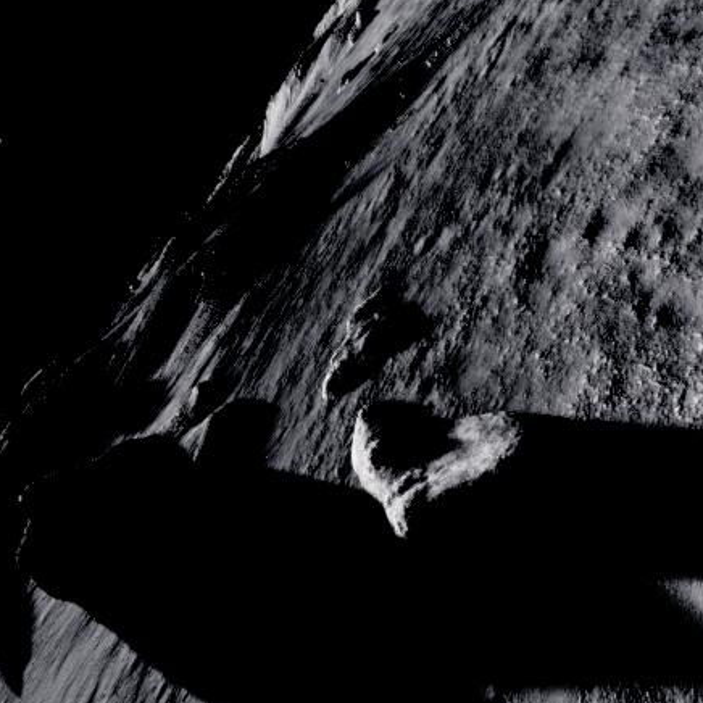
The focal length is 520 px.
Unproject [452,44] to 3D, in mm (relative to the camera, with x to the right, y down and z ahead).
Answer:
(4159, -12813, 21000)

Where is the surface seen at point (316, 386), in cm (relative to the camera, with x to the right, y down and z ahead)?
(-80, 74, 1161)

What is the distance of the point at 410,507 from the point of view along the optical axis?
20.6ft

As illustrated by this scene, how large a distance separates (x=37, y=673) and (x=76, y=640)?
2.19 meters

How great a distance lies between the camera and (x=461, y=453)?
656 centimetres

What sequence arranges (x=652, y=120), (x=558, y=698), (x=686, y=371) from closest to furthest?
(x=558, y=698), (x=686, y=371), (x=652, y=120)

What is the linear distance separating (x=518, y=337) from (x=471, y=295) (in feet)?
5.74

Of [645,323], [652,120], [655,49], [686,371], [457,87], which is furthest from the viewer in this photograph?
[457,87]

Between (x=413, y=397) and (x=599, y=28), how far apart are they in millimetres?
9440

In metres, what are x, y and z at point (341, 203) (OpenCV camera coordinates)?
(-0.42, -5.65, 19.30)

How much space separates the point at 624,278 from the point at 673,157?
2.09 metres

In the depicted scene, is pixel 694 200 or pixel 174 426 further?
pixel 174 426

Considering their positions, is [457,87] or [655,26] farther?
[457,87]

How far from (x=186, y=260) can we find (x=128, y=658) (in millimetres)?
24432

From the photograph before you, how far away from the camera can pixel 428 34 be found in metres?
28.2

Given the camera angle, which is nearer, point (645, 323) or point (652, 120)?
point (645, 323)

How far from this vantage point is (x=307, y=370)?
12.5m

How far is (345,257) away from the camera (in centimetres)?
1560

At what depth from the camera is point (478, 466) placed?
5.97 m

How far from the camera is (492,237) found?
9672mm

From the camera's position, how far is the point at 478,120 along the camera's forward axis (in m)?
13.7

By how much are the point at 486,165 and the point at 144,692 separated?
12719 mm

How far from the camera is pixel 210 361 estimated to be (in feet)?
64.3
